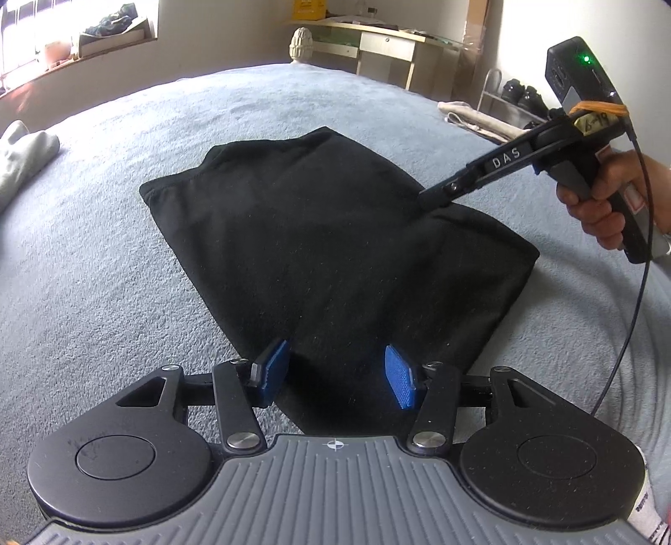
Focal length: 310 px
Which is nearer to the camera, would you say: the black garment at (x=336, y=243) or the desk at (x=378, y=46)? the black garment
depth from camera for the grey bed cover at (x=105, y=273) 17.3cm
In this picture, how far from the camera is the shoe rack at (x=516, y=101)? 103.6cm
